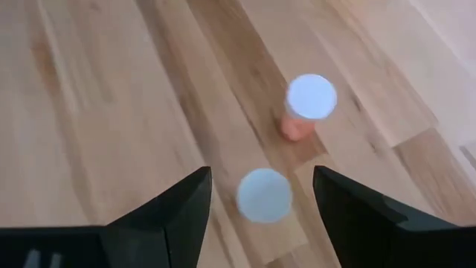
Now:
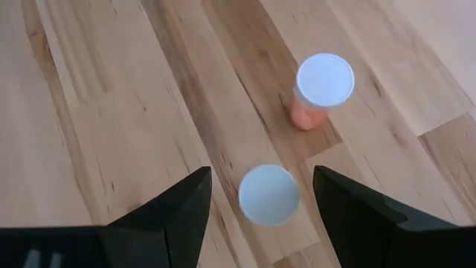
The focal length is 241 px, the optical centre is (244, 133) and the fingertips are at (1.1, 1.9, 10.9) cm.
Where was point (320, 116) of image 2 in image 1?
[307, 128]
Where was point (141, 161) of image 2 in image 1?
[141, 169]
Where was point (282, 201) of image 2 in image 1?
[276, 200]
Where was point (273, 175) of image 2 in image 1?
[268, 178]
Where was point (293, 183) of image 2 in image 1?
[286, 187]
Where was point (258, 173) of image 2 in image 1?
[255, 176]
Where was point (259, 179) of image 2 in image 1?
[256, 182]
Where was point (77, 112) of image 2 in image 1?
[79, 121]
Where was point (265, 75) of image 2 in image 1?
[258, 91]
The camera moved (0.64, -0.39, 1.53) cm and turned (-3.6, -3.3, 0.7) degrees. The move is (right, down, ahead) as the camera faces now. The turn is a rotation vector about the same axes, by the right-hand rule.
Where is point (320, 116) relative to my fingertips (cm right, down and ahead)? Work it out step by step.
Match in image 1: (307, 128)
Lens distortion: small
Corrected for the turn = (307, 128) rotated by (3.6, 3.3, -0.7) degrees = (322, 112)
Shift in y = 112 - 116 = -4 px, too small to triangulate
Depth: about 15.5 cm
Right of the camera = (x - centre x) * depth / focal length = (320 - 244) * 15.5 / 241 = 4.9 cm
Down from the camera = (y - centre y) * depth / focal length = (116 - 133) * 15.5 / 241 = -1.1 cm
Offset = (right, down, depth) - fingertips = (4.9, -1.1, 15.5) - (1.1, 1.9, 10.9) = (3.8, -3.0, 4.6) cm
Between the fingers? no
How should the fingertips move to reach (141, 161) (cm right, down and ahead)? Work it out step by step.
Match in image 1: (141, 169)
Lens distortion: small
Corrected for the turn = (141, 169) rotated by (3.6, 3.3, -0.7) degrees = (158, 154)
Shift in x = 158 - 141 = 17 px
Pixels from centre = 158 - 244 = -86 px
Depth = (focal length * move right - pixels from centre * move ahead) / shift = (241 * 0.64 - (-86) * 1.53) / 17 = (154.24 - (-131.58)) / 17 = 285.82 / 17 = 16.8 cm
Right of the camera = (x - centre x) * depth / focal length = (141 - 244) * 16.8 / 241 = -7.2 cm
Down from the camera = (y - centre y) * depth / focal length = (161 - 133) * 16.8 / 241 = 2.0 cm
Offset = (right, down, depth) - fingertips = (-7.2, 2.0, 16.8) - (1.1, 1.9, 10.9) = (-8.3, 0.1, 5.9) cm
Between the fingers? no
